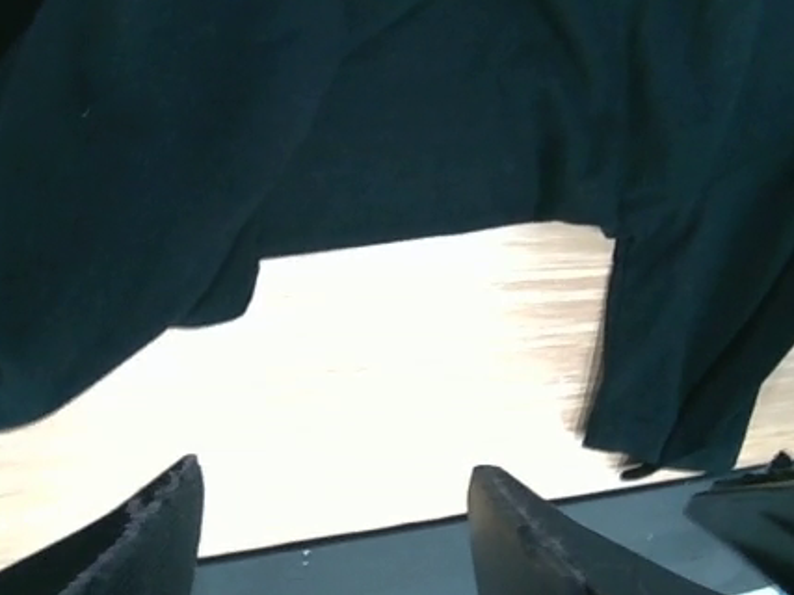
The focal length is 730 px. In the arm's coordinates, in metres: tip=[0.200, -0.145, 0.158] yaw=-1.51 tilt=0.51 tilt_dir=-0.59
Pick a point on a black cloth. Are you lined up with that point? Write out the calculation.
Black cloth: pixel (80, 134)
Going straight down, the gripper lands at: (231, 287)
Offset right in the picture ≈ -0.041 m
Offset up in the picture ≈ 0.057 m
Picture right, in the arm's axes = (cos(yaw), sin(yaw)) = (cos(-1.51), sin(-1.51)) = (0.061, -0.998)
Picture up, in the arm's axes = (-sin(yaw), cos(yaw)) = (0.998, 0.061)
Move = offset right × picture right + offset up × picture up = -0.041 × (0.061, -0.998) + 0.057 × (0.998, 0.061) = (0.054, 0.044) m
Goal = tip + move = (0.200, -0.145) + (0.054, 0.044) = (0.254, -0.101) m
Distance to move = √(0.054² + 0.044²) = 0.070 m
Lined up (within 0.02 m)? 0.070 ≥ 0.02, so no
